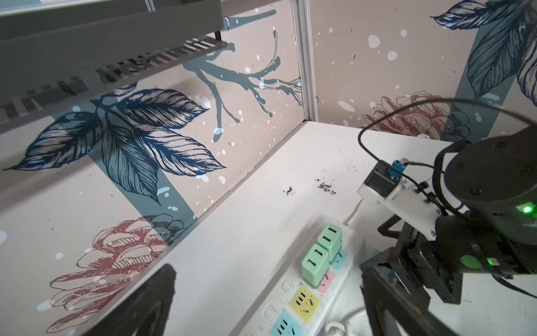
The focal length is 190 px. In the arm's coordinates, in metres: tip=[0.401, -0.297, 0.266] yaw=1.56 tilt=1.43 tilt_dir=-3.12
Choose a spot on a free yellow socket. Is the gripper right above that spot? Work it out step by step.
Free yellow socket: at (304, 302)
Spot straight below the gripper: below the image
Offset right in the image ≈ 0.003 m
Offset up in the image ≈ 0.070 m
Image right, in the arm's axes = (cos(yaw), sin(yaw)) = (cos(1.56), sin(1.56)) = (0.011, 1.000)
Image up, in the arm's axes = (-sin(yaw), cos(yaw)) = (-1.000, 0.011)
Move = offset right * image right + offset up * image up = 0.003 * (0.011, 1.000) + 0.070 * (-1.000, 0.011) = (-0.070, 0.004) m
Target = tip + move = (0.401, -0.297) + (-0.070, 0.004) = (0.331, -0.293) m
Distance to move = sqrt((-0.070)^2 + 0.004^2) = 0.070 m
Lined up (within 0.02 m)? 0.070 >= 0.02, so no
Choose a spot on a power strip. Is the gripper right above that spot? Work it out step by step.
Power strip: at (284, 316)
Spot straight below the gripper: below the image
Offset right in the image ≈ -0.029 m
Offset up in the image ≈ 0.056 m
Image right, in the arm's axes = (cos(yaw), sin(yaw)) = (cos(1.56), sin(1.56)) = (0.011, 1.000)
Image up, in the arm's axes = (-sin(yaw), cos(yaw)) = (-1.000, 0.011)
Move = offset right * image right + offset up * image up = -0.029 * (0.011, 1.000) + 0.056 * (-1.000, 0.011) = (-0.056, -0.028) m
Target = tip + move = (0.401, -0.297) + (-0.056, -0.028) = (0.345, -0.325) m
Distance to move = sqrt((-0.056)^2 + (-0.028)^2) = 0.063 m
Lined up (within 0.02 m)? 0.063 >= 0.02, so no
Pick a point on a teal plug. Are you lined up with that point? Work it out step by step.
Teal plug: at (331, 237)
Spot straight below the gripper: below the image
Offset right in the image ≈ 0.060 m
Offset up in the image ≈ 0.131 m
Image right, in the arm's axes = (cos(yaw), sin(yaw)) = (cos(1.56), sin(1.56)) = (0.011, 1.000)
Image up, in the arm's axes = (-sin(yaw), cos(yaw)) = (-1.000, 0.011)
Move = offset right * image right + offset up * image up = 0.060 * (0.011, 1.000) + 0.131 * (-1.000, 0.011) = (-0.130, 0.061) m
Target = tip + move = (0.401, -0.297) + (-0.130, 0.061) = (0.271, -0.236) m
Distance to move = sqrt((-0.130)^2 + 0.061^2) = 0.144 m
Lined up (within 0.02 m)? 0.144 >= 0.02, so no
